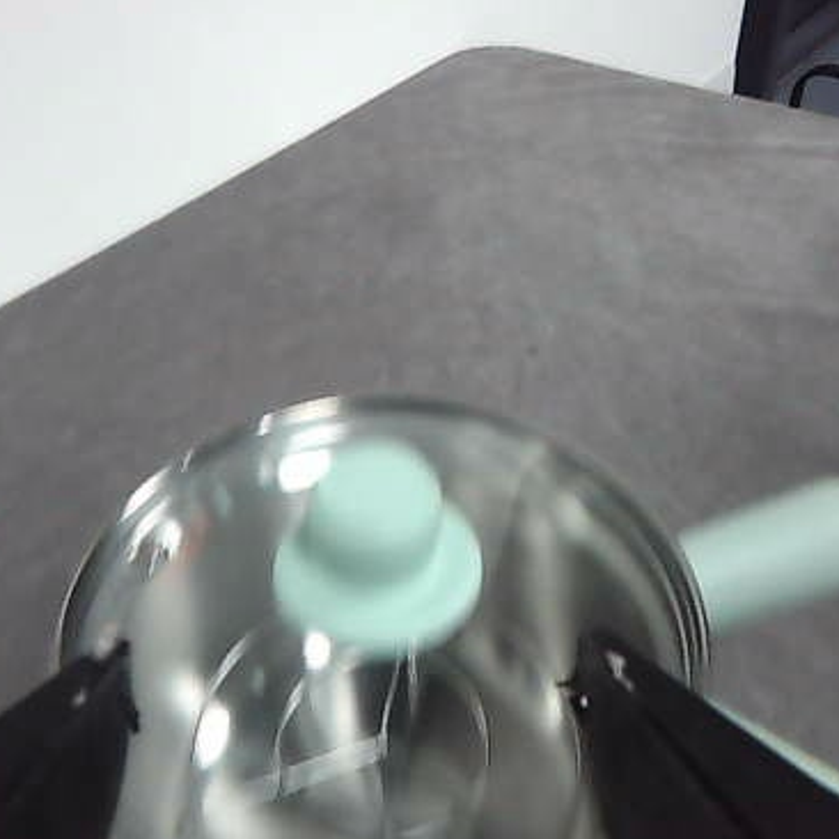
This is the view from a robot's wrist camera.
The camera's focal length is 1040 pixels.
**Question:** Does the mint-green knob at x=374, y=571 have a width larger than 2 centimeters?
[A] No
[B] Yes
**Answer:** [B] Yes

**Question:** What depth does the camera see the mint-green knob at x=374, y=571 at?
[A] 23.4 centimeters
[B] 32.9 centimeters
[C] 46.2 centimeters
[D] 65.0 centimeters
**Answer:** [A] 23.4 centimeters

